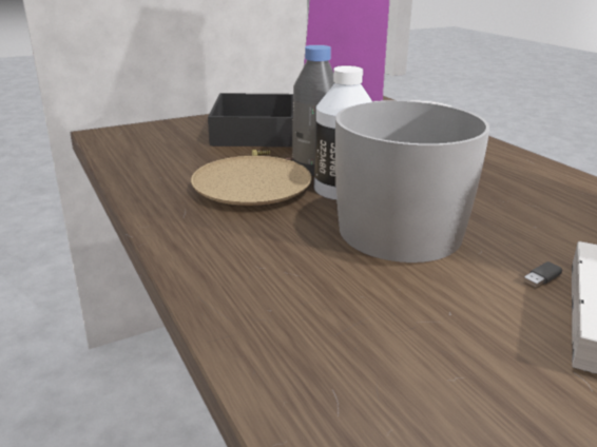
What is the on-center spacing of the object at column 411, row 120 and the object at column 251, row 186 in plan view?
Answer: roughly 188 mm
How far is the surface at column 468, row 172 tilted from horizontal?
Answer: roughly 88 deg
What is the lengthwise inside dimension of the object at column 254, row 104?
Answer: roughly 126 mm
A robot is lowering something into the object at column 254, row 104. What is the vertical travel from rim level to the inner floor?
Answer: roughly 38 mm
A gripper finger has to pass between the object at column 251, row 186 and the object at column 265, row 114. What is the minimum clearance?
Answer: roughly 74 mm
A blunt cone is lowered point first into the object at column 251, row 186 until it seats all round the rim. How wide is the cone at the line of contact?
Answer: roughly 134 mm
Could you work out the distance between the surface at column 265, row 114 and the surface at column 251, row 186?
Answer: roughly 276 mm
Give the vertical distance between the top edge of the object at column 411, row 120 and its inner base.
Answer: roughly 112 mm
